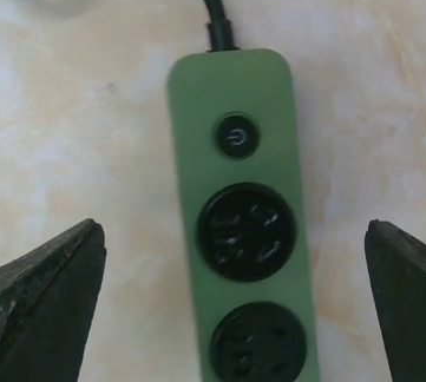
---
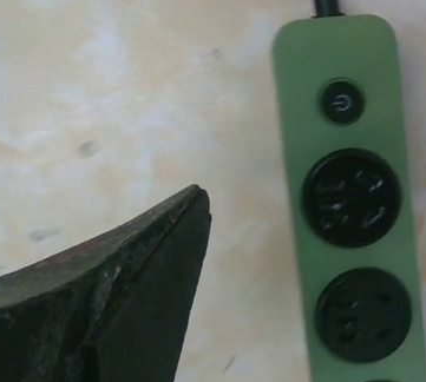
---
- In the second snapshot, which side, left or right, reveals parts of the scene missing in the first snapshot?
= left
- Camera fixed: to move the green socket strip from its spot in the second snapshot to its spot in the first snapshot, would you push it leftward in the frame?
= yes
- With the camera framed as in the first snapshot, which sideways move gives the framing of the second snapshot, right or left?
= left
